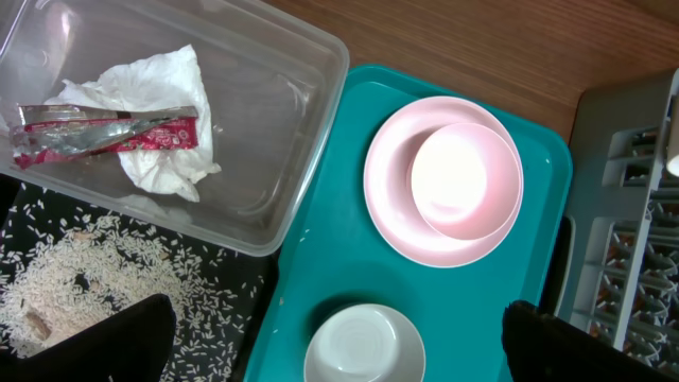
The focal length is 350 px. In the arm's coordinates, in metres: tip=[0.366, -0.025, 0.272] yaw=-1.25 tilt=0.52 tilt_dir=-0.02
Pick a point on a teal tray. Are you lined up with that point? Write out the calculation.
Teal tray: pixel (343, 268)
Where the gripper would land: (291, 231)
Offset right in the picture ≈ 0.057 m
Offset up in the picture ≈ -0.041 m
Picture right, in the arm's axes = (cos(yaw), sin(yaw)) = (cos(-1.25), sin(-1.25)) = (0.315, -0.949)
Picture up, in the arm's axes = (-sin(yaw), cos(yaw)) = (0.949, 0.315)
Move = offset right × picture right + offset up × picture up = 0.057 × (0.315, -0.949) + (-0.041) × (0.949, 0.315) = (-0.021, -0.067) m
New position = tip + move = (0.366, -0.025) + (-0.021, -0.067) = (0.345, -0.092) m
Length of the move = √((-0.021)² + (-0.067)²) = 0.070 m
Lined up (within 0.02 m)? 0.070 ≥ 0.02, so no
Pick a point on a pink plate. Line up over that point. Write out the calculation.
Pink plate: pixel (422, 244)
Where the gripper would land: (291, 231)
Offset right in the picture ≈ 0.143 m
Offset up in the picture ≈ -0.015 m
Picture right, in the arm's axes = (cos(yaw), sin(yaw)) = (cos(-1.25), sin(-1.25)) = (0.315, -0.949)
Picture up, in the arm's axes = (-sin(yaw), cos(yaw)) = (0.949, 0.315)
Move = offset right × picture right + offset up × picture up = 0.143 × (0.315, -0.949) + (-0.015) × (0.949, 0.315) = (0.031, -0.140) m
New position = tip + move = (0.366, -0.025) + (0.031, -0.140) = (0.397, -0.165) m
Length of the move = √(0.031² + (-0.140)²) = 0.143 m
Lined up before moving (within 0.02 m)? 0.143 ≥ 0.02, so no
